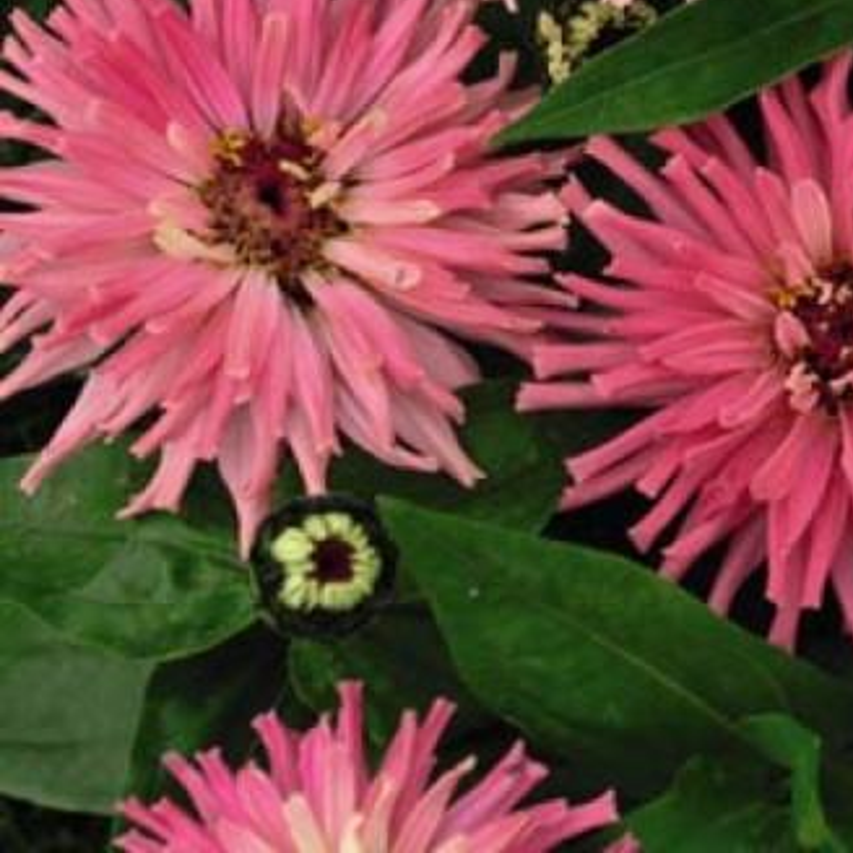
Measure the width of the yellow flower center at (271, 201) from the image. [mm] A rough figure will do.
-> 24 mm.
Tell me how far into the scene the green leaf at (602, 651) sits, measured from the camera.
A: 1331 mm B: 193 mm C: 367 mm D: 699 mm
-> D
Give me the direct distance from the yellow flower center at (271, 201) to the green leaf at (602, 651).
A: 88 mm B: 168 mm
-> A
